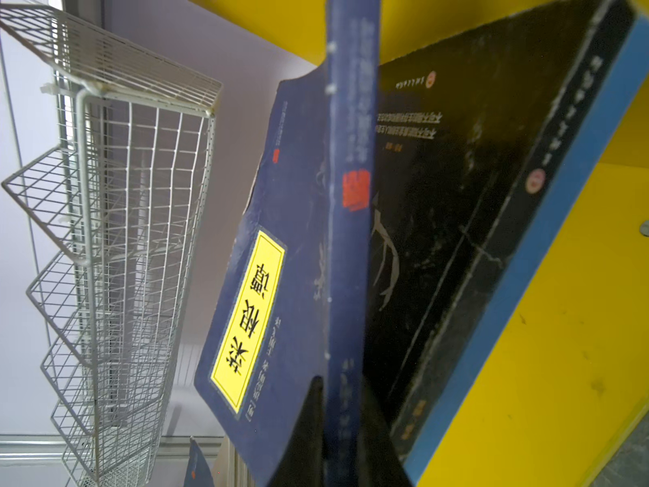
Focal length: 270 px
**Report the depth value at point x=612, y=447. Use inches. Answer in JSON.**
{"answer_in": 5.8}

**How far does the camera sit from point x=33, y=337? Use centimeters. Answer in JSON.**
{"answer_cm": 45.3}

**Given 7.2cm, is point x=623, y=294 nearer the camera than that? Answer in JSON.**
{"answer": false}

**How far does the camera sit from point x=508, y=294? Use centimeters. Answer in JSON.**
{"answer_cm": 8.6}

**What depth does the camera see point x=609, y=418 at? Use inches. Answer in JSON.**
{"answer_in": 5.8}

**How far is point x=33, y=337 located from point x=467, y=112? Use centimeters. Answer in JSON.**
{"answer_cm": 64.5}

